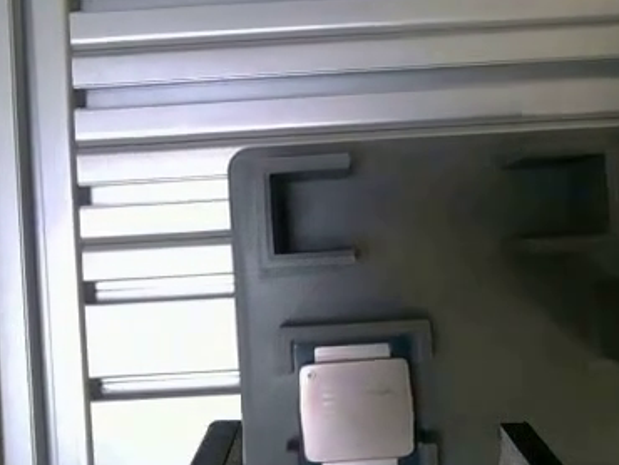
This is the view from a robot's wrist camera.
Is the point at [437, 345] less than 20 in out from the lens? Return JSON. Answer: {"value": true}
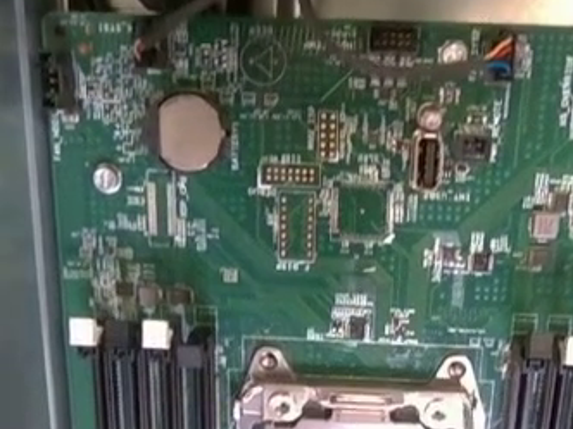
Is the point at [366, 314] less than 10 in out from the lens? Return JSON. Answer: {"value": true}
